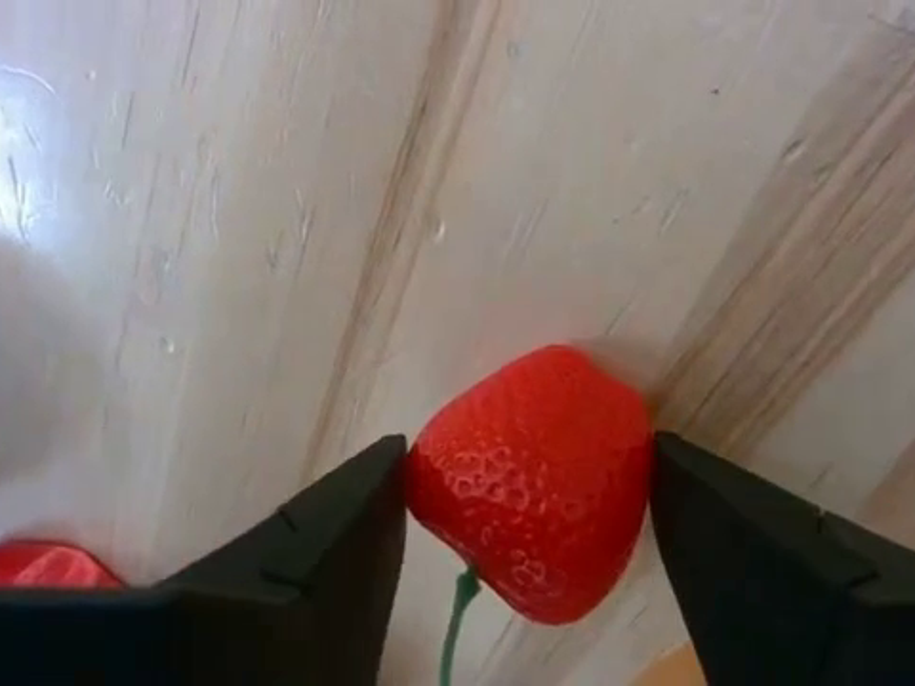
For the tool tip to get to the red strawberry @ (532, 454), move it 0.1 inches to the left, 0.4 inches up and 0.6 inches back.
